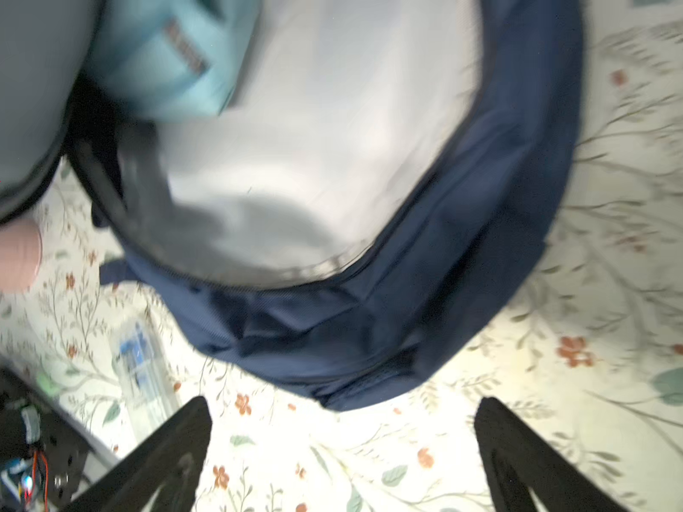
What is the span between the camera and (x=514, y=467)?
0.076 meters

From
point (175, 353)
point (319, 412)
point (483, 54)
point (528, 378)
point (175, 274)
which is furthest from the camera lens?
point (175, 353)

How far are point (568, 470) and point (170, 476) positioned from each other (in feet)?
0.314

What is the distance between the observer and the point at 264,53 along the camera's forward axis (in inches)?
7.29

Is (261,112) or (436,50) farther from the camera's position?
(261,112)

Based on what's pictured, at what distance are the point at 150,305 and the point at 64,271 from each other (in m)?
0.155

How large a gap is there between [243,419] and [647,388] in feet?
0.922

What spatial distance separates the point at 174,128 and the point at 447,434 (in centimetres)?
28.0

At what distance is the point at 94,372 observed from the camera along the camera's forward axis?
32.5 centimetres

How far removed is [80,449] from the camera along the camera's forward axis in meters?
0.317

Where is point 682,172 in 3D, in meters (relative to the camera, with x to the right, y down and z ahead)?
(0.196, -0.045, 0.160)

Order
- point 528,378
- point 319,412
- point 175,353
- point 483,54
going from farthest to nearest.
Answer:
point 175,353 > point 319,412 > point 528,378 > point 483,54

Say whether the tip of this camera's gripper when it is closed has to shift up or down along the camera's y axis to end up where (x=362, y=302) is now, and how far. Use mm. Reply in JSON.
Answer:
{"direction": "up", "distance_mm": 23}

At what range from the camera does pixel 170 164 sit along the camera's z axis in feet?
0.698

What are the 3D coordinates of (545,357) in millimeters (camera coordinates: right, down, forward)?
(128, 59, 178)

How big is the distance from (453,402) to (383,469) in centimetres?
7.0

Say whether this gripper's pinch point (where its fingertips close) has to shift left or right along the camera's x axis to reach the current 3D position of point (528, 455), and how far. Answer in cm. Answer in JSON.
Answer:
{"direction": "right", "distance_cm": 4.5}

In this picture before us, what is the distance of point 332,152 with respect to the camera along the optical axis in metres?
0.180

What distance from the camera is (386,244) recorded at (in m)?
0.163

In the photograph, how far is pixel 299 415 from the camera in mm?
235

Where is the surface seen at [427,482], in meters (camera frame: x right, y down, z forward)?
(0.059, 0.145, 0.197)

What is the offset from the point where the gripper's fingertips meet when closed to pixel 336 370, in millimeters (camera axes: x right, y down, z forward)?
(-3, 5, 51)

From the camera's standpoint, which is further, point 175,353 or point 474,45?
point 175,353

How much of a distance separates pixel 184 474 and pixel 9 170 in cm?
17.0

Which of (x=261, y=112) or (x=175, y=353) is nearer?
(x=261, y=112)

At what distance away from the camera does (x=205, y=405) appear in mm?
94

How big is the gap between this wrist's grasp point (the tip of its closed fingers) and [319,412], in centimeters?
15.0
